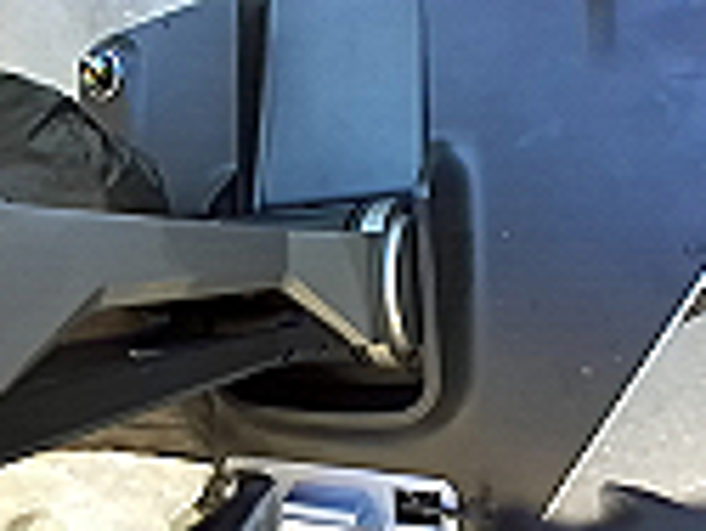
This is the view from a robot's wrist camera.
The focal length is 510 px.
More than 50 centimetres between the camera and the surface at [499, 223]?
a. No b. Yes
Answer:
a. No
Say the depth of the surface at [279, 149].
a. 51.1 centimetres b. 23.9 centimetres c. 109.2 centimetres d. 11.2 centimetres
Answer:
a. 51.1 centimetres
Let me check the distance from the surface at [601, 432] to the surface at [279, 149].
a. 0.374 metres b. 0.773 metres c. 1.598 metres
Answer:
a. 0.374 metres
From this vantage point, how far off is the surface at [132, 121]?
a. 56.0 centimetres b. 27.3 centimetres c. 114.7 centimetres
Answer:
a. 56.0 centimetres
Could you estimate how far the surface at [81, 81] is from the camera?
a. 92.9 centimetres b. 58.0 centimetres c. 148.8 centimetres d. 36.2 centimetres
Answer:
b. 58.0 centimetres
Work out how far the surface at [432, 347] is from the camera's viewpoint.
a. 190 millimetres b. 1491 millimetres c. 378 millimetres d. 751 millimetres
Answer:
c. 378 millimetres
